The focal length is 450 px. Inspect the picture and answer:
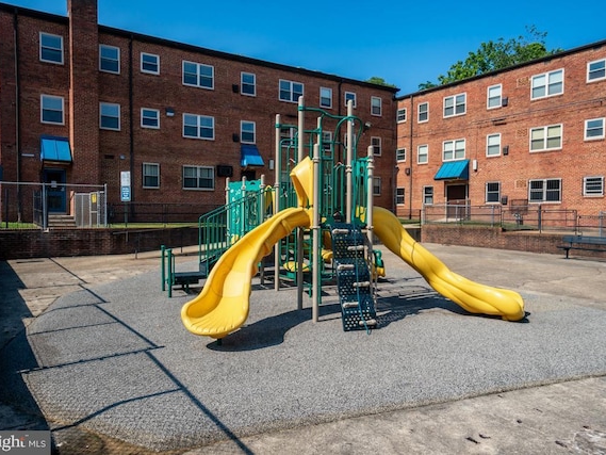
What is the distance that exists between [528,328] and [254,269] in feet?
15.5

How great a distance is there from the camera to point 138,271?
47.2ft

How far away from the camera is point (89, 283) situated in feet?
39.3

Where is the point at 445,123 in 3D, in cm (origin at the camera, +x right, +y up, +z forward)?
(1037, 758, 3246)

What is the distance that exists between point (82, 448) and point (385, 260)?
1513 cm

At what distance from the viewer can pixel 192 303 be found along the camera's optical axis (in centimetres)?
680

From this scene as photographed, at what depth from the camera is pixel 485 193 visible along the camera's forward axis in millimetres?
29764

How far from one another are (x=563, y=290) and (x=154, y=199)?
21.5m

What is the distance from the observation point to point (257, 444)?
3925mm

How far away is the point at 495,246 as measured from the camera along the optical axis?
22.1 metres

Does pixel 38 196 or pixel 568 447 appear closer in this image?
pixel 568 447

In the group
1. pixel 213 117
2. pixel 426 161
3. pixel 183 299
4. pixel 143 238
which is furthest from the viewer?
pixel 426 161

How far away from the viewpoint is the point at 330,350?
6424 millimetres

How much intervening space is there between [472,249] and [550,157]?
31.2 ft

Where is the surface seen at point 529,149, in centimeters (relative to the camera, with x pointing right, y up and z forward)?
(1402, 480, 2745)

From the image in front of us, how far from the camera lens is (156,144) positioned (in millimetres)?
26380

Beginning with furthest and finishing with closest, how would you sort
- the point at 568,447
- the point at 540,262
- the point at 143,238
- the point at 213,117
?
the point at 213,117
the point at 143,238
the point at 540,262
the point at 568,447

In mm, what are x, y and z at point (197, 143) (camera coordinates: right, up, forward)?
(-6407, 5124, 27705)

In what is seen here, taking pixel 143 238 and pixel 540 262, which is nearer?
pixel 540 262

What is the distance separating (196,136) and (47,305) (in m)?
19.5

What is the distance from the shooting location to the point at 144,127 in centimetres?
2607

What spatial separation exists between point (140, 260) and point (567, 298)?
1403 cm

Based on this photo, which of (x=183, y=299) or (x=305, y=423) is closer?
(x=305, y=423)
